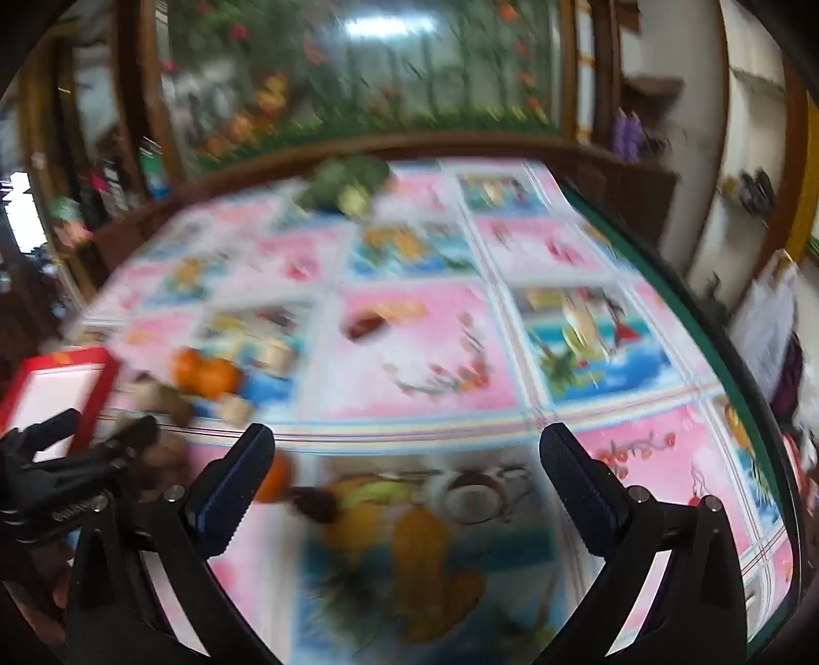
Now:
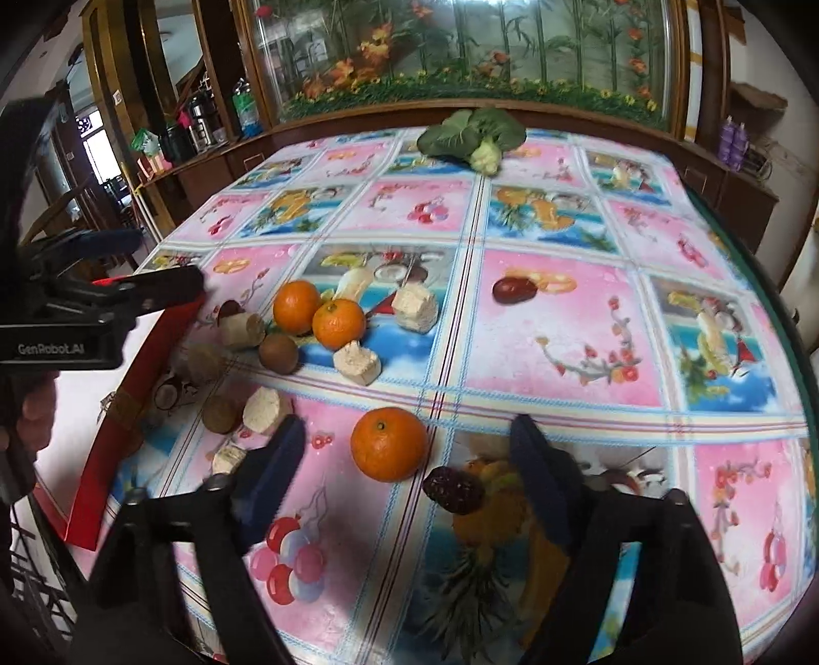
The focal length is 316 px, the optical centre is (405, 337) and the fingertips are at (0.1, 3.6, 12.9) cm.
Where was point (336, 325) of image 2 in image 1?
[212, 381]
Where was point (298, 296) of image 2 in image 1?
[189, 360]
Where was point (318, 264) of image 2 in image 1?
[207, 328]
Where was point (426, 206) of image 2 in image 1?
[299, 261]
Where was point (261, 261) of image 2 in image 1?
[163, 331]
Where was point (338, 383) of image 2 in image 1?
[221, 429]
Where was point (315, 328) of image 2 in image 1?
[199, 386]
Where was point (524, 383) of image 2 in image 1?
[374, 408]
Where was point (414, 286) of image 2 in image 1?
[279, 339]
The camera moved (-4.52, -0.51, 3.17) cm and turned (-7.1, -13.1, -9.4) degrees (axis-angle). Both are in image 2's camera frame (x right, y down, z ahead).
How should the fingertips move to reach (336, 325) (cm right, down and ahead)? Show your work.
Same point in image 1: (212, 381)
Lens distortion: too large to triangulate
Estimated depth ≈ 17.6 cm
Right of the camera ≈ -4.0 cm
Down from the camera ≈ -0.7 cm
Offset = (right, down, depth) − fingertips = (-4.0, -0.7, 17.6) − (0.1, 3.6, 12.9) = (-4.1, -4.3, 4.7) cm
Between the fingers? no
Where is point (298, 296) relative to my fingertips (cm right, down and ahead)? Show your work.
Same point in image 1: (189, 360)
Lens distortion: too large to triangulate
Estimated depth ≈ 18.7 cm
Right of the camera ≈ -6.6 cm
Down from the camera ≈ -2.5 cm
Offset = (right, down, depth) − fingertips = (-6.6, -2.5, 18.7) − (0.1, 3.6, 12.9) = (-6.7, -6.1, 5.8) cm
Between the fingers? no
